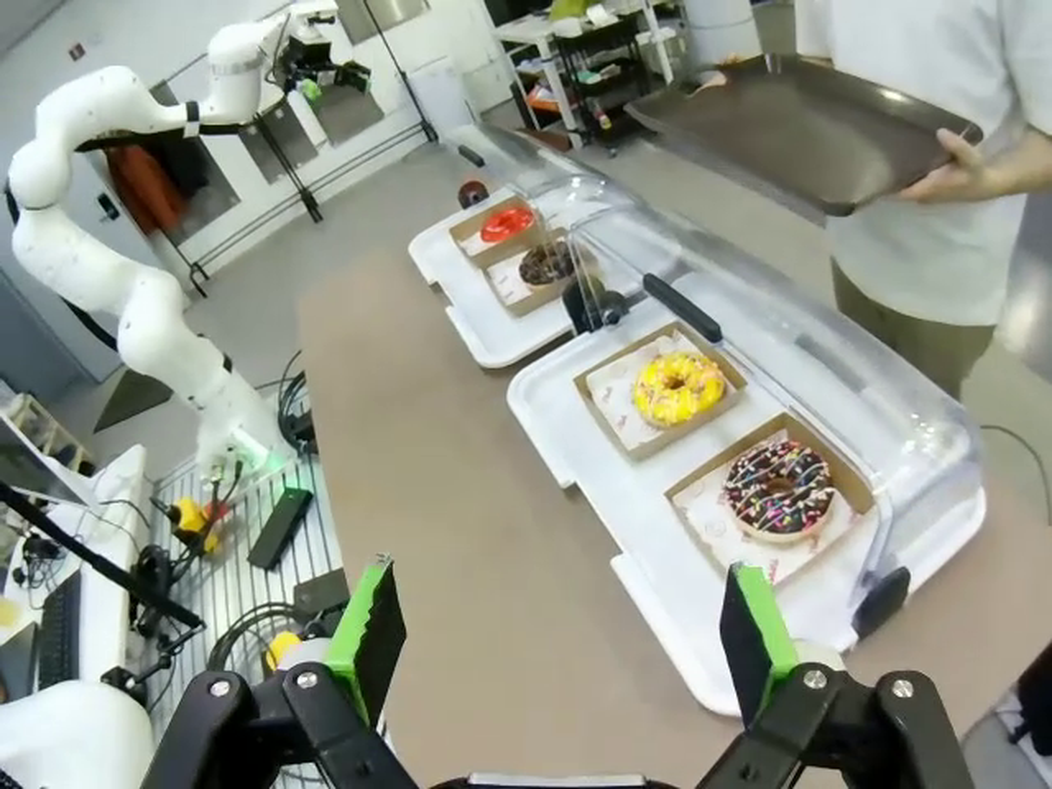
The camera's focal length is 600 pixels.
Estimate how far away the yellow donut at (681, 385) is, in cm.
62.0
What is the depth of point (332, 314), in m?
1.020
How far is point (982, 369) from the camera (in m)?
1.321
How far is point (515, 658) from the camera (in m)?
0.500
